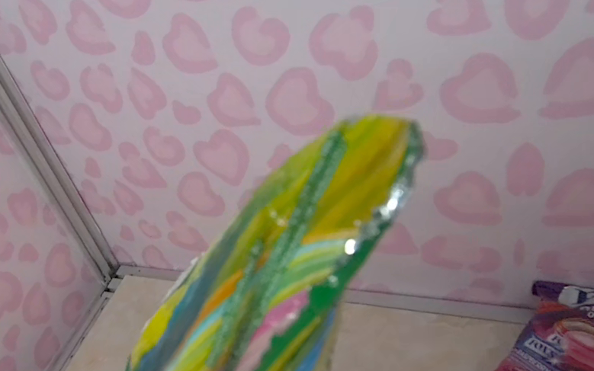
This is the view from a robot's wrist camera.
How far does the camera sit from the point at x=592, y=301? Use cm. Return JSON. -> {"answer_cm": 57.5}
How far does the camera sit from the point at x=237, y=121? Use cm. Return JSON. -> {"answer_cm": 60.6}
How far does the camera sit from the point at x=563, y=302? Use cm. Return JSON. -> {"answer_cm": 58.6}
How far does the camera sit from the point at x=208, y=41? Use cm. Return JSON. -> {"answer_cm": 55.7}
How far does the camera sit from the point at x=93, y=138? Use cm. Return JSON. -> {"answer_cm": 69.1}
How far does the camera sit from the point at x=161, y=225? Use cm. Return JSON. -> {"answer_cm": 75.7}
